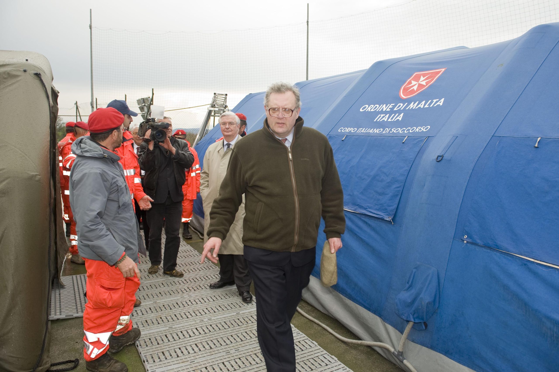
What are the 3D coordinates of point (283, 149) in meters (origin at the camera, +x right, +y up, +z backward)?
(0.02, 0.22, -2.40)

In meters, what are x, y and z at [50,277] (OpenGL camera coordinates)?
(-1.66, -0.67, -2.92)

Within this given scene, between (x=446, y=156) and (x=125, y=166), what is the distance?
9.90 ft

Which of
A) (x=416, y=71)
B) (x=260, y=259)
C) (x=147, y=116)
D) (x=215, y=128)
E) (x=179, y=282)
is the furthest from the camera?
(x=215, y=128)

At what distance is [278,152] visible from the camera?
239 centimetres

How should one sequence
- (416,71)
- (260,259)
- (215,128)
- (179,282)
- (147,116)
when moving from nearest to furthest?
(260,259) < (416,71) < (179,282) < (147,116) < (215,128)

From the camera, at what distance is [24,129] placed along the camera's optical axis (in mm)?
2793

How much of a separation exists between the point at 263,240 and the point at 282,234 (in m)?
0.13

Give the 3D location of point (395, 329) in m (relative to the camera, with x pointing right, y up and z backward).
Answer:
(0.86, -1.05, -2.96)

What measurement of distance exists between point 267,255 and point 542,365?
5.16ft

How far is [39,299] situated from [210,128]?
6902mm

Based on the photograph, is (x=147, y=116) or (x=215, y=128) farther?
(x=215, y=128)

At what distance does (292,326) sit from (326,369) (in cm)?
72

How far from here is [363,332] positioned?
132 inches

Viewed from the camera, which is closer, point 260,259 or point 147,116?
point 260,259

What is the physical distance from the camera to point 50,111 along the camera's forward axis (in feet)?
10.0

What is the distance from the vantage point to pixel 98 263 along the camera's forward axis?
2691 millimetres

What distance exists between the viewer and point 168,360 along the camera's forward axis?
3.05 meters

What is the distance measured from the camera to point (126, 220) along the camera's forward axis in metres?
2.79

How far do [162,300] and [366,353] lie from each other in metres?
2.14

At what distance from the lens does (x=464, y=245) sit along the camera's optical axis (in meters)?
2.57

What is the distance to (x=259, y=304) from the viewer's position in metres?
2.45
